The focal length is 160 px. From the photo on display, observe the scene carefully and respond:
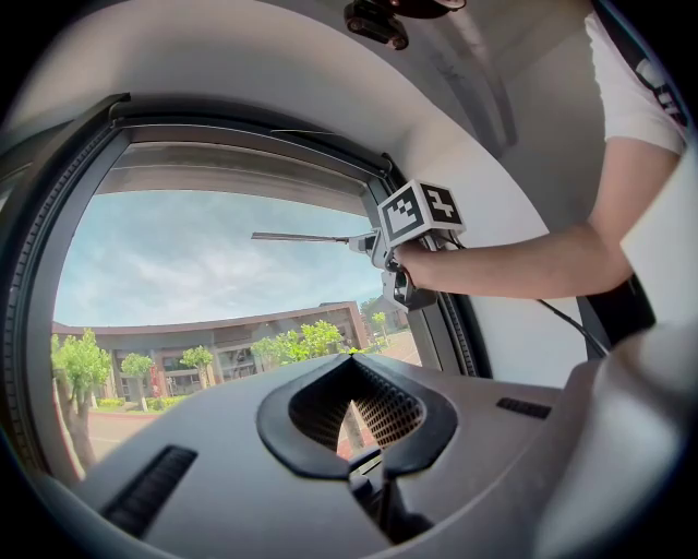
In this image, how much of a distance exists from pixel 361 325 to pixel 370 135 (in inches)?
24.67

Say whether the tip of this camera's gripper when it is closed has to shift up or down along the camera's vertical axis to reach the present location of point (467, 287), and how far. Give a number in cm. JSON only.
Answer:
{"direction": "up", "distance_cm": 4.1}

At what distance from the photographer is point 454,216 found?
0.17m

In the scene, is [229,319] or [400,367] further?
[229,319]

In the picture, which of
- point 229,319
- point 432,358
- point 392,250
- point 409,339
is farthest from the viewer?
point 409,339

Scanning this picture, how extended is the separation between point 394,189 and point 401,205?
0.37m

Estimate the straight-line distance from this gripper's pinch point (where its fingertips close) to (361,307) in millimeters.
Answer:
381

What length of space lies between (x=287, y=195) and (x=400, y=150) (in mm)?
436

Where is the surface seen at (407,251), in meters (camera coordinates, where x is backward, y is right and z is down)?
(-0.211, 0.077, -0.034)

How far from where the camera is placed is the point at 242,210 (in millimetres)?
376

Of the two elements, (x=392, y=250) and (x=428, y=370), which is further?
(x=392, y=250)

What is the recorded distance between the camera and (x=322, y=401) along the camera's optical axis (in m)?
0.07

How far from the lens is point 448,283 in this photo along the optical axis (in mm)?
185

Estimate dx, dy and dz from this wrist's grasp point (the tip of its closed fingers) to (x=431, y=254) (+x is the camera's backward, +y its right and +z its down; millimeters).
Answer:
(-89, 98, -82)

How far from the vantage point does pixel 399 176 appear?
0.51m

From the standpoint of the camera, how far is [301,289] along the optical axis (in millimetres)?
415

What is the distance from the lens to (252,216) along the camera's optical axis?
388 mm

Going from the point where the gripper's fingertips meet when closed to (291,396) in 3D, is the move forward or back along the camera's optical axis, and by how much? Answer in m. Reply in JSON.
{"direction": "back", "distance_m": 0.052}

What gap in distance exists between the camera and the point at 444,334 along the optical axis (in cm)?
36.9

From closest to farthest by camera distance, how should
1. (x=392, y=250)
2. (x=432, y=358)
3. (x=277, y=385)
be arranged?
(x=277, y=385) < (x=392, y=250) < (x=432, y=358)

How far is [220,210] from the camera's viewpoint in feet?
1.13

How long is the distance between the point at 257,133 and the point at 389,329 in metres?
0.63

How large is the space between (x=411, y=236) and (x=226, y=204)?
45.5cm

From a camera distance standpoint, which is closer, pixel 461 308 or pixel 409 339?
pixel 461 308

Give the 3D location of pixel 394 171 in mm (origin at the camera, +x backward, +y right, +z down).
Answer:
(-515, 159, -373)

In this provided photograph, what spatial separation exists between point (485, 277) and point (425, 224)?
0.09m

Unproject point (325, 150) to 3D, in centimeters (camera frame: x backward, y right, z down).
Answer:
(-36.2, -6.2, -32.9)
